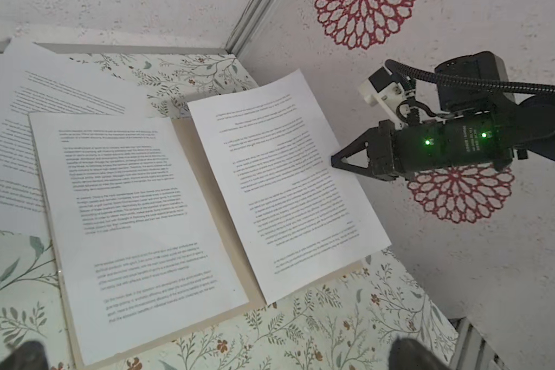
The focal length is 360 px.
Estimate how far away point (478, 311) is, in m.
0.688
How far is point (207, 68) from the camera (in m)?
0.775
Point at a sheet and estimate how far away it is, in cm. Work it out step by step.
Position in the image: (308, 226)
Edges: (252, 89), (328, 273)
Size in the image = sqrt((328 - 252)^2 + (273 - 89)^2) = 199 px
Real size ≈ 29.5 cm
Distance = focal length * real size / size in the image = 360 * 29.5 / 199 = 53.4 cm
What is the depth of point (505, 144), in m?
0.393
